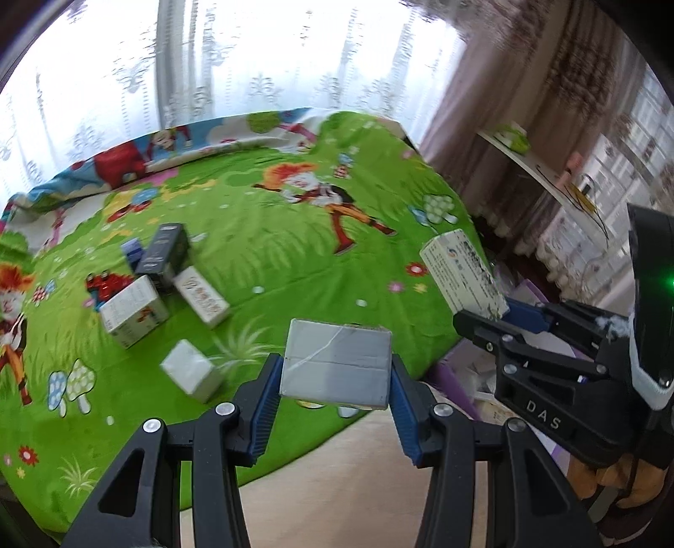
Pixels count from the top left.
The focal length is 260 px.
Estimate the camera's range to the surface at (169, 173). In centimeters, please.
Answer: 40.4cm
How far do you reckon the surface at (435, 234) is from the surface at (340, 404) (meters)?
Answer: 0.362m
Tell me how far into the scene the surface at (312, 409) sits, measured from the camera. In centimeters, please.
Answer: 22.7cm
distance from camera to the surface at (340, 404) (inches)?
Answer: 3.7in
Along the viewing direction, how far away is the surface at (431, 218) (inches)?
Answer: 16.2in
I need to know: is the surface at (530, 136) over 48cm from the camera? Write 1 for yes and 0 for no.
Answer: 1
